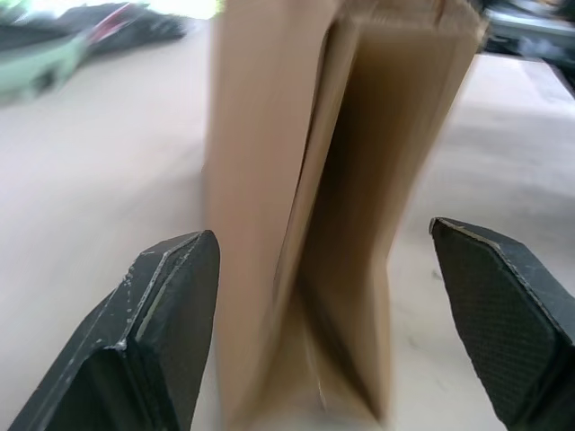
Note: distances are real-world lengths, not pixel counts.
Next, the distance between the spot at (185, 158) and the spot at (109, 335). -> 23.5 cm
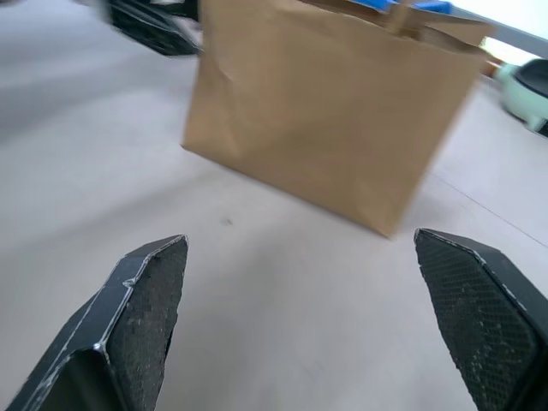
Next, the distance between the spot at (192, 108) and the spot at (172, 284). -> 21.9 cm
